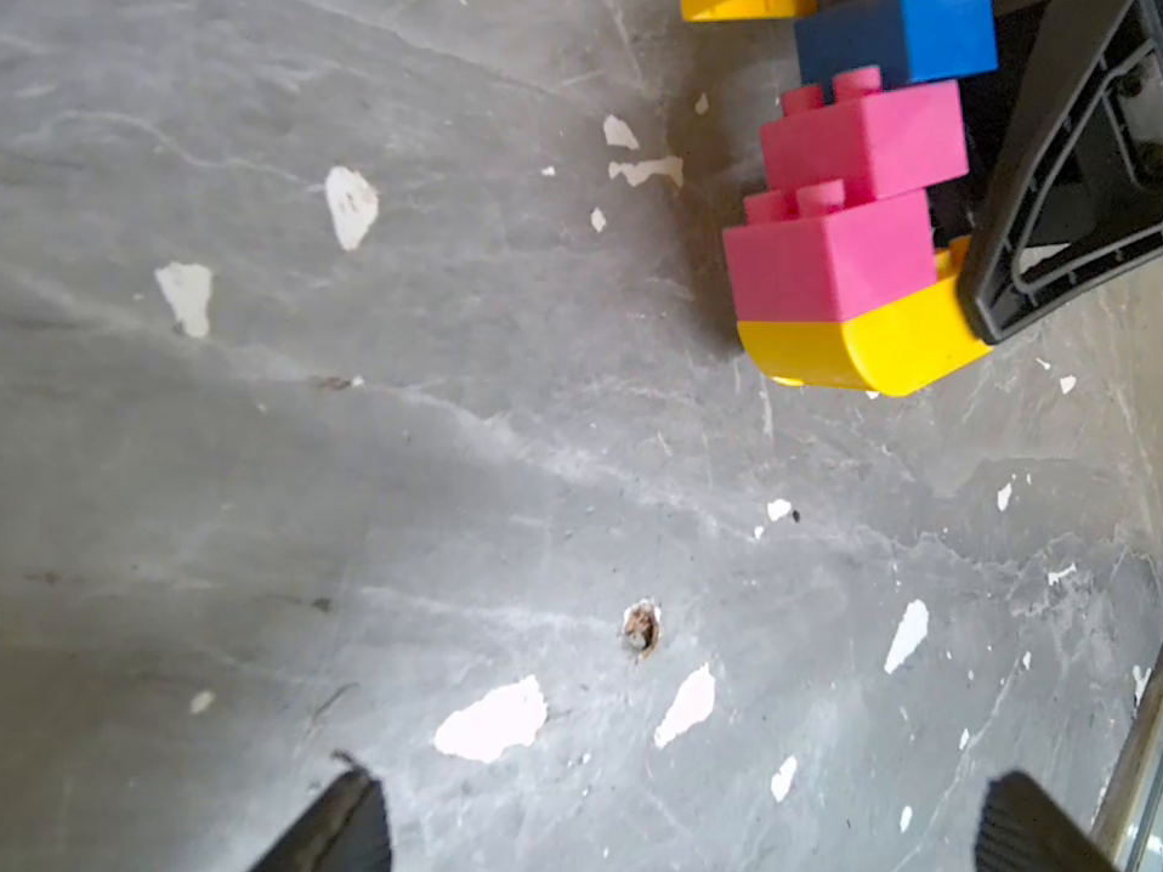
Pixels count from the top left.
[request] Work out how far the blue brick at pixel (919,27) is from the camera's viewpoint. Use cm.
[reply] 15.7
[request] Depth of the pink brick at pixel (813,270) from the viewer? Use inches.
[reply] 6.3
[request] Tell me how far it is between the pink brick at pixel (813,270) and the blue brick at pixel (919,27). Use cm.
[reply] 4.8
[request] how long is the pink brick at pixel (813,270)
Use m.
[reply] 0.042
